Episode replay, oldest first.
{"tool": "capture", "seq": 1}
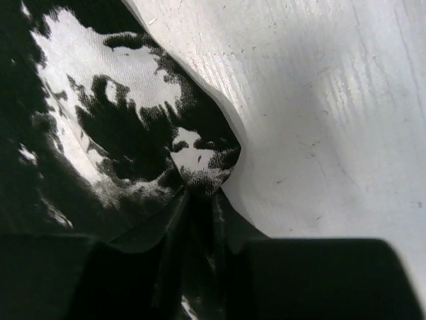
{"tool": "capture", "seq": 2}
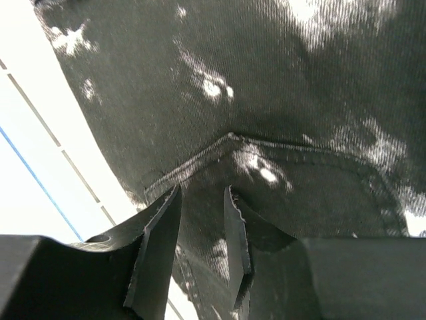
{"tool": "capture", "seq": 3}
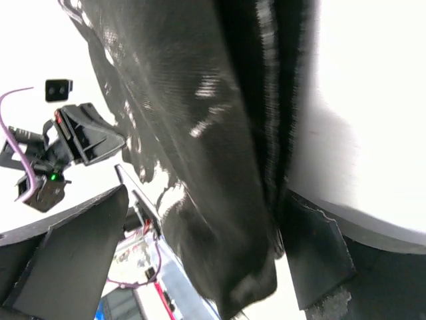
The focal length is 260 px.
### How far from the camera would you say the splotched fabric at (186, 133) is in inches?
It's 4.4 inches away.

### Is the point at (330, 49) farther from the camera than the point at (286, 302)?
no

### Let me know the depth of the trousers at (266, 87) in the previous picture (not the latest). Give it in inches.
Approximately 4.1 inches.

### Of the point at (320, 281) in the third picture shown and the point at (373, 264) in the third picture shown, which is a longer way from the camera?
The point at (320, 281) in the third picture shown is further.

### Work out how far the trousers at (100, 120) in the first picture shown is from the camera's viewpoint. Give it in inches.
It's roughly 5.7 inches from the lens.

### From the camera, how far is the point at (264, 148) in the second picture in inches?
About 4.6 inches from the camera.

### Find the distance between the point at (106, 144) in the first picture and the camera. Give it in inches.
Somewhere near 5.9 inches.

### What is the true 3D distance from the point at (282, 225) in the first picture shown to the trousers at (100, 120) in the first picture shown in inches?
Straight line: 4.8 inches.

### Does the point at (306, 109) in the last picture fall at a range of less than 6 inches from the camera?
yes

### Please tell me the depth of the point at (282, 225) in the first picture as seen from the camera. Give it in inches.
The point at (282, 225) in the first picture sits about 6.1 inches away.

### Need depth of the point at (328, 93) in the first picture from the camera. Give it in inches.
Close to 4.8 inches.

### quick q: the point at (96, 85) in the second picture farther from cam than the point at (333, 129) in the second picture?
yes

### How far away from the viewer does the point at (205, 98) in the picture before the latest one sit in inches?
Estimated at 4.8 inches.

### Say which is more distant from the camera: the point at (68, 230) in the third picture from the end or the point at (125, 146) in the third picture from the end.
That's the point at (68, 230) in the third picture from the end.

